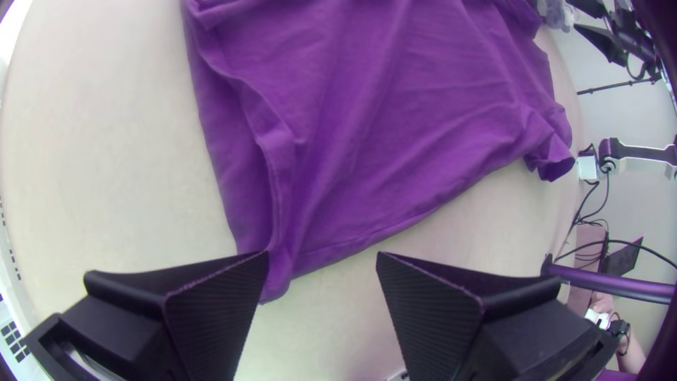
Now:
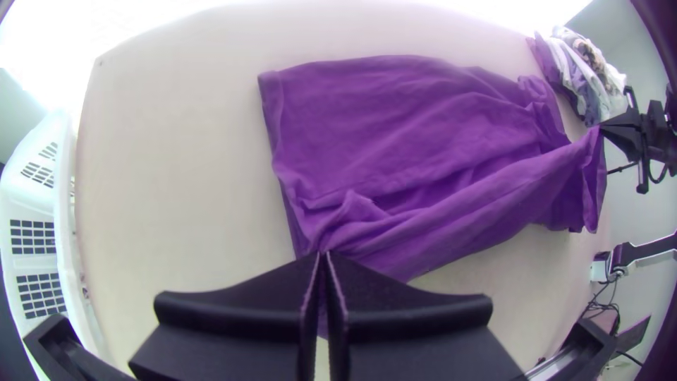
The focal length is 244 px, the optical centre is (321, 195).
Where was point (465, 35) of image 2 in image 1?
out of view
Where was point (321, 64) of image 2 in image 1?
out of view
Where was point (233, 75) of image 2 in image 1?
out of view
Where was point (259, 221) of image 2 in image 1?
[150, 40]
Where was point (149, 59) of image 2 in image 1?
out of view
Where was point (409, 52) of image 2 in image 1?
out of view
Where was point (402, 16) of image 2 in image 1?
out of view
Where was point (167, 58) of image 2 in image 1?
out of view
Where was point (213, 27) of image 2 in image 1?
out of view
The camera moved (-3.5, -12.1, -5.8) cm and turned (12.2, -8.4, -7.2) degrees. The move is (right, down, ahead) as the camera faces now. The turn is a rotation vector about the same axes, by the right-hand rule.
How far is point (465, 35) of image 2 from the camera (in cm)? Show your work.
Same point in image 1: out of view, so can't triangulate
Depth ≈ 31.5 cm
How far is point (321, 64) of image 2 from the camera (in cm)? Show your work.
Same point in image 1: out of view, so can't triangulate
Depth ≈ 23.6 cm
